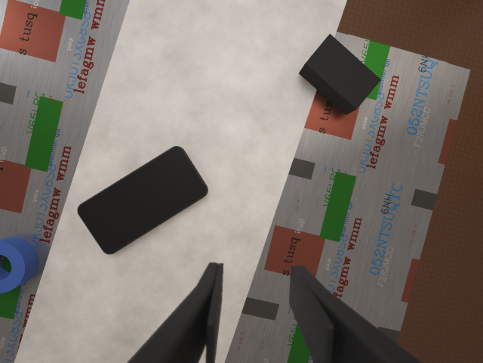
How far does the phone sit to either side of the jaws? Answer in a sentence.
=> It's 5.0 inches to the left.
L/R offset to the roll of tape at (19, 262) from the tips? Tell me briefly.
=> 10.7 inches to the left, roughly.
Give the distance from the end effector fingertips to the block. Tell me briefly.
=> Approximately 10.5 inches.
From the TCP, which is closer: the point at (272, 197) or the point at (351, 55)? Answer in a sentence.
=> Closer one's the point at (272, 197).
For the tool to point directly at the phone, does it move up or down in the camera picture? Answer in a sentence.
=> Go up to aim at the phone.
The point at (372, 239) is on the left or the right of the end effector? Tell me briefly.
=> The point at (372, 239)? right.
